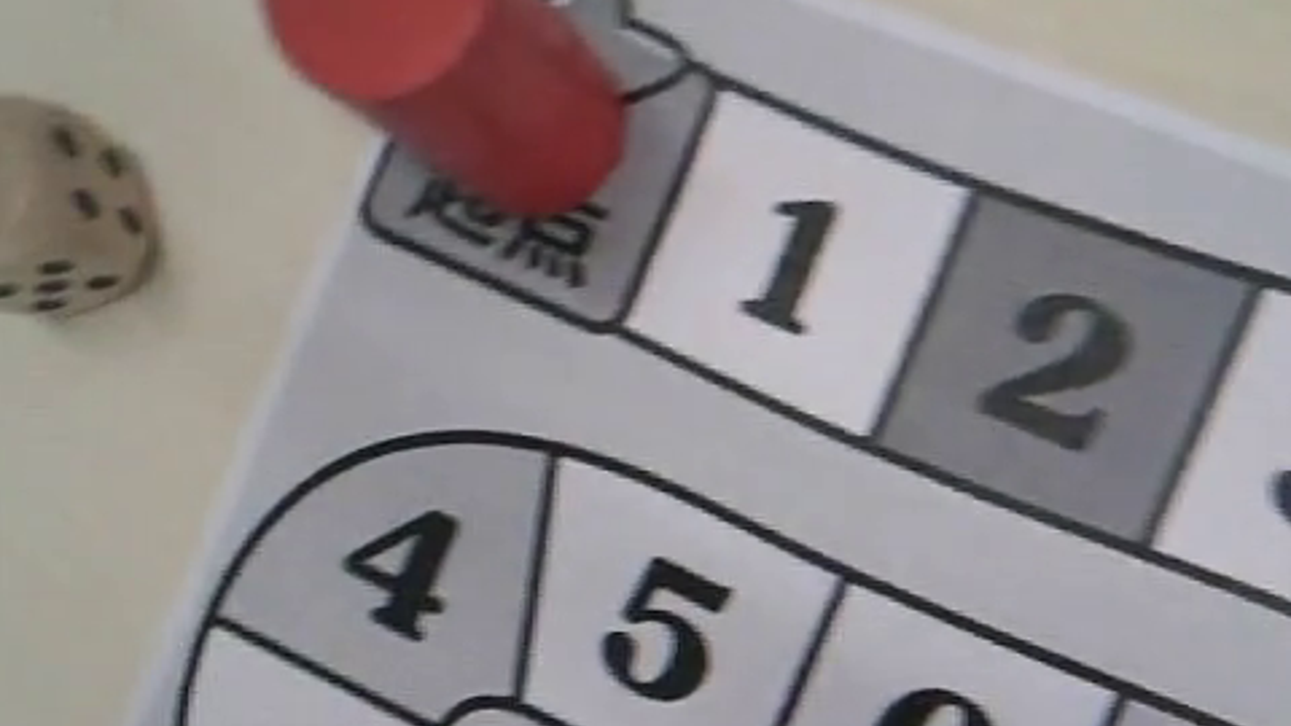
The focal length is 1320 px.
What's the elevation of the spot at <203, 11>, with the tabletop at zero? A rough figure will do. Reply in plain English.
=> Its height is 0 cm.
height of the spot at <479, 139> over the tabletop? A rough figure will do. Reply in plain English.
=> Its height is 4 cm.
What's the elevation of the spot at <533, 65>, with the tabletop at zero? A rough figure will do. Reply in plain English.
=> Its height is 4 cm.
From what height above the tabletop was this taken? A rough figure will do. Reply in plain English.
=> The camera is at 22 cm.
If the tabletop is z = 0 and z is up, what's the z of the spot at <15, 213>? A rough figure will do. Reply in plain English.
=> Its height is 3 cm.
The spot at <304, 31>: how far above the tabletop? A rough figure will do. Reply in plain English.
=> It's 6 cm up.
